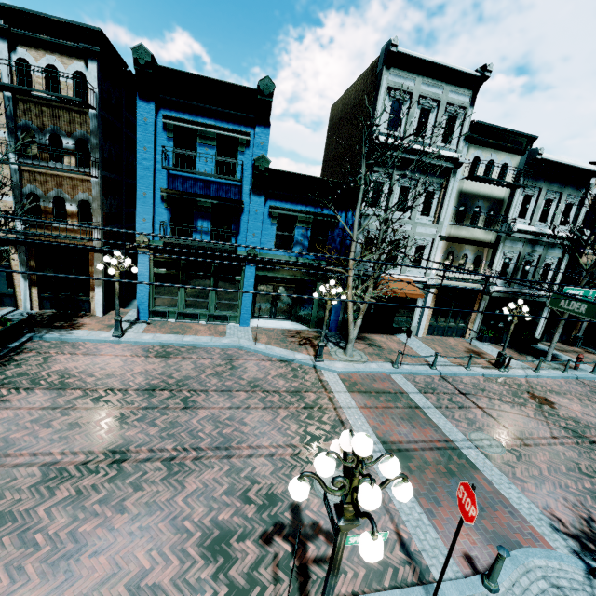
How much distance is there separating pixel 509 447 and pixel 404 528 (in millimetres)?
5504

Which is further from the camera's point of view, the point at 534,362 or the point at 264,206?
the point at 534,362

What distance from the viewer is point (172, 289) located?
14977 millimetres

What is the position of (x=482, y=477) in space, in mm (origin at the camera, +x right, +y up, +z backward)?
(5050, -4897, -8141)

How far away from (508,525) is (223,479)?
262 inches

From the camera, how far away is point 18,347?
1105 cm

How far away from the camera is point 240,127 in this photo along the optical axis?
13633 mm

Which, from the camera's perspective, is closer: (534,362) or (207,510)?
(207,510)

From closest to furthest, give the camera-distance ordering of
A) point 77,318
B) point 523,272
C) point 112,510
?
point 112,510
point 77,318
point 523,272

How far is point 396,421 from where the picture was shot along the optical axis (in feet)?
32.9

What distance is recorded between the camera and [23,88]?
10797mm

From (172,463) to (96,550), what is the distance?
207 cm

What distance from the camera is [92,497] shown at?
6082 mm

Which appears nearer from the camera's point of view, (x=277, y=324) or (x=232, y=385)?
(x=232, y=385)

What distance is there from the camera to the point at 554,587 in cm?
566

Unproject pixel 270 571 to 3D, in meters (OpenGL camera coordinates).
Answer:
(-0.49, -4.84, -5.27)

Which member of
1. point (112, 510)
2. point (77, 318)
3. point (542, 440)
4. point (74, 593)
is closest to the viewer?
point (74, 593)

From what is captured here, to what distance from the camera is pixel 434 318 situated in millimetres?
18875

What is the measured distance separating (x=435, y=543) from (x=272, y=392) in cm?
608

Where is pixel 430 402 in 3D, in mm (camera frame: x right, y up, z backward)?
(5121, -4043, -11500)

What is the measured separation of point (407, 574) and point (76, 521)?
6.28 meters

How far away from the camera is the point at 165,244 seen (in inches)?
550

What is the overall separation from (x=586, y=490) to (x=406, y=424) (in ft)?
15.8
